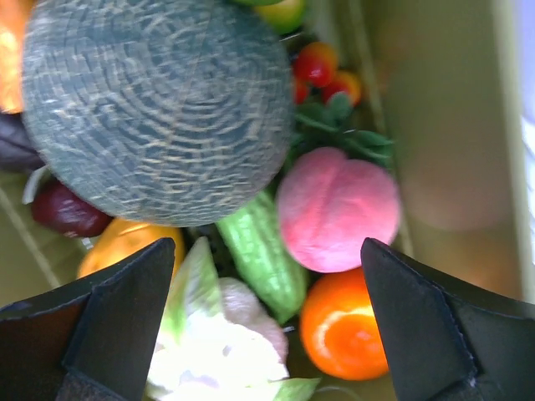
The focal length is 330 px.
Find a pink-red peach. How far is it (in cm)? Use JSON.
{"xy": [337, 200], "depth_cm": 17.5}
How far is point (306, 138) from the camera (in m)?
0.199
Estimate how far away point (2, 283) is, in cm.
20.8
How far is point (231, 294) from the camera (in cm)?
22.3
